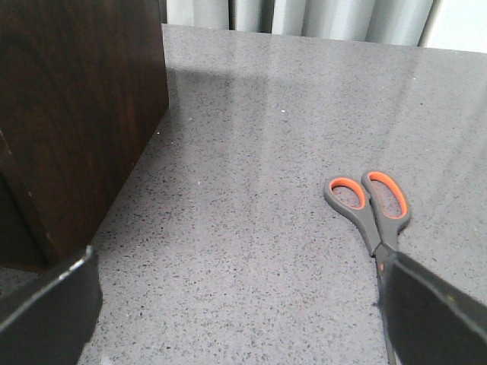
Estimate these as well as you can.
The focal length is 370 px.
[request] How far to go forward till I'm level with the scissors at column 379, row 228?
Options: 82.6 cm | 31.4 cm | 50.9 cm | 19.3 cm
[reply] 19.3 cm
[request] Does reaching the scissors at column 379, row 228 mean moving the hand left or right?
Options: left | right
[reply] right
